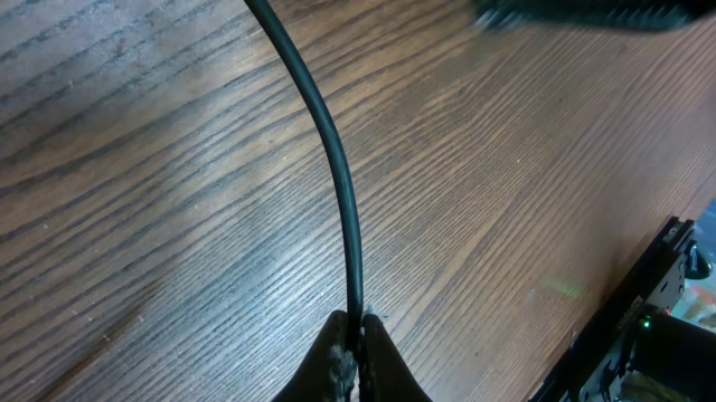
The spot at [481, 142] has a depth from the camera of 220 millimetres.
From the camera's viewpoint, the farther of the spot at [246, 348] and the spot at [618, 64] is the spot at [618, 64].
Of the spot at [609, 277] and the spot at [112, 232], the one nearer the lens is the spot at [112, 232].
